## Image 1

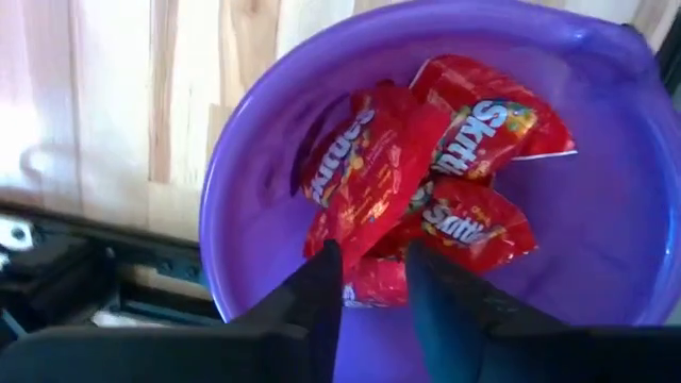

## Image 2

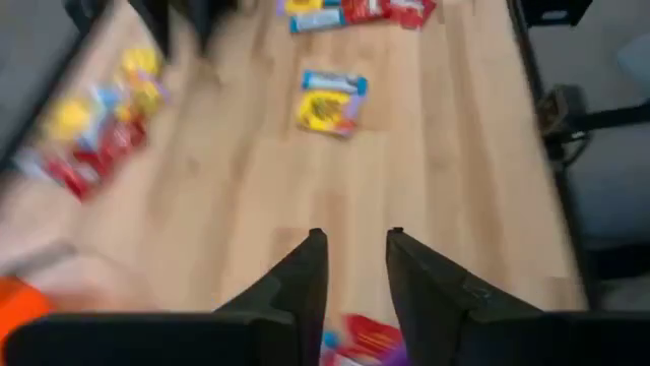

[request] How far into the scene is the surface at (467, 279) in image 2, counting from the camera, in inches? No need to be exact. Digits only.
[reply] 3
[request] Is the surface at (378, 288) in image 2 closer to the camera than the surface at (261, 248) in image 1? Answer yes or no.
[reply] no
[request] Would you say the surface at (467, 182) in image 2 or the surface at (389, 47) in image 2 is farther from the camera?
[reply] surface at (389, 47) in image 2
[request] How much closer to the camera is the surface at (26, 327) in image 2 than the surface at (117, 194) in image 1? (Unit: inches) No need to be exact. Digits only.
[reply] 9
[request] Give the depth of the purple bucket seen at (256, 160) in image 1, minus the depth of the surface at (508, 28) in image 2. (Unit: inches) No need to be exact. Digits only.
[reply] -14
